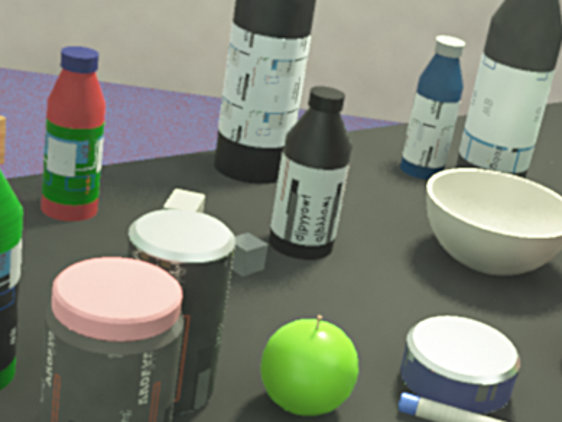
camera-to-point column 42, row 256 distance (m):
0.852
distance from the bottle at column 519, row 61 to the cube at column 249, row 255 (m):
0.353
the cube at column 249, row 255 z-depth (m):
0.863
